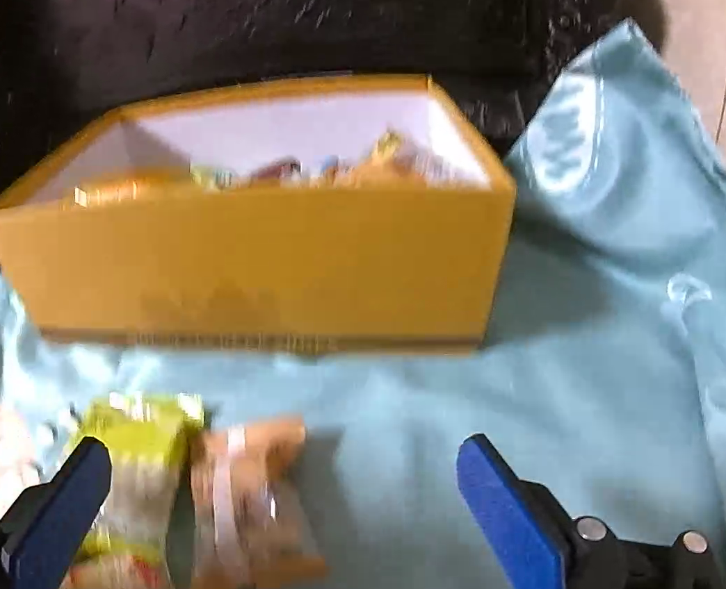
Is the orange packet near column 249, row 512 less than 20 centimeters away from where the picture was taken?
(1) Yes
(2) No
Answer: (1)
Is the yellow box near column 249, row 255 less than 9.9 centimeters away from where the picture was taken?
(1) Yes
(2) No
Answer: (2)
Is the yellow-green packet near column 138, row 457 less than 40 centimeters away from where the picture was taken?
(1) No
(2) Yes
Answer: (2)
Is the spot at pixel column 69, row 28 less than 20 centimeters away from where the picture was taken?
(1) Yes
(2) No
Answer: (2)
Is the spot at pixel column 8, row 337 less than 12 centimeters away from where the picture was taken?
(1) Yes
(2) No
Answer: (2)
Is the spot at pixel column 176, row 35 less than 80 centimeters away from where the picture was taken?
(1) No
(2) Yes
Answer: (2)
